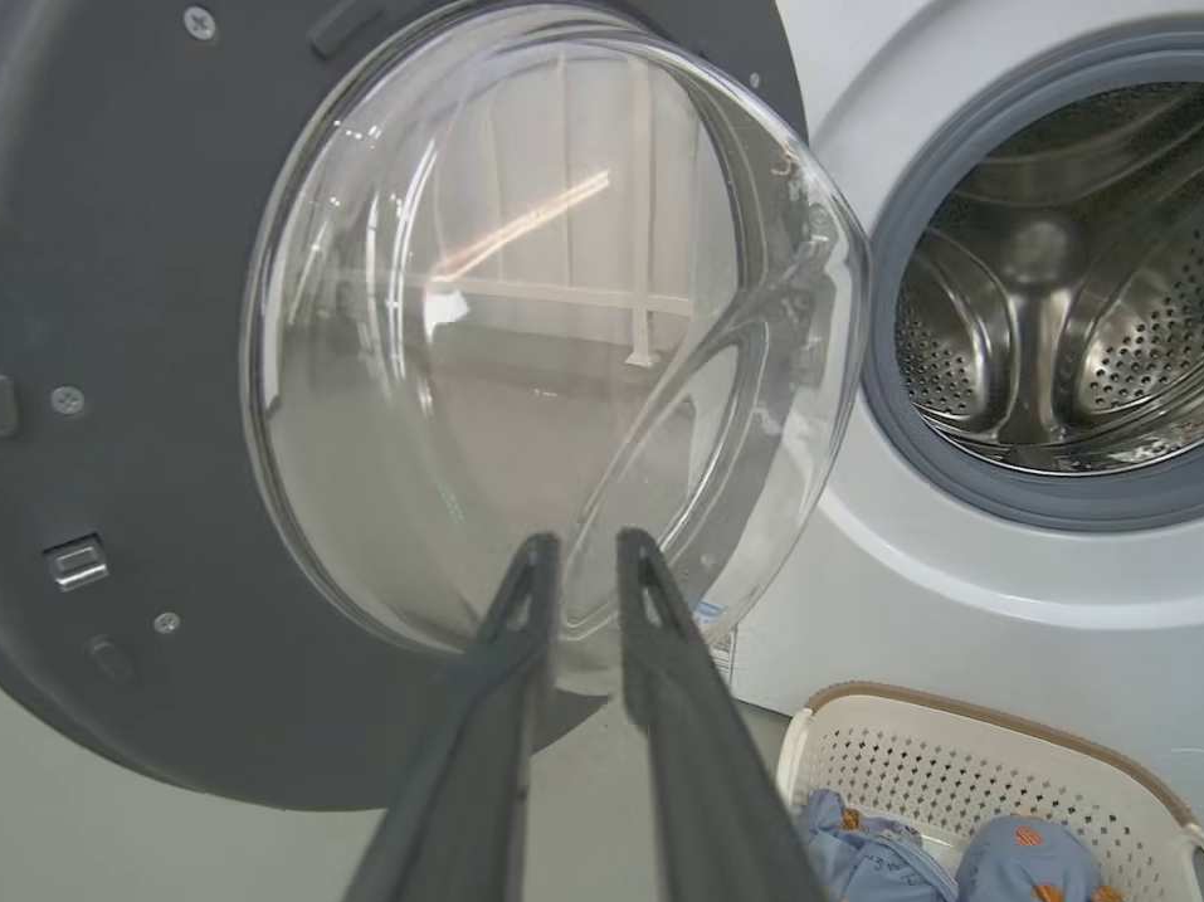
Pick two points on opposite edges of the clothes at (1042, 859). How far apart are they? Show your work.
Actual size ~ 9.6 cm
Edges: (961, 859), (1096, 859)
Size in the image = 1096 - 961 = 135 px
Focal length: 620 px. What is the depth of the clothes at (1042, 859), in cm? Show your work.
Distance from the camera = focal length * actual size / size in the image = 620 * 9.6 / 135 = 44.1 cm
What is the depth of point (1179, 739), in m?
0.476
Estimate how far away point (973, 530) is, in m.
0.494
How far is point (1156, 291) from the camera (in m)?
0.620
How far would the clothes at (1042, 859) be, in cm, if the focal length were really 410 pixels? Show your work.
Distance from the camera = focal length * actual size / size in the image = 410 * 9.6 / 135 = 29.2 cm
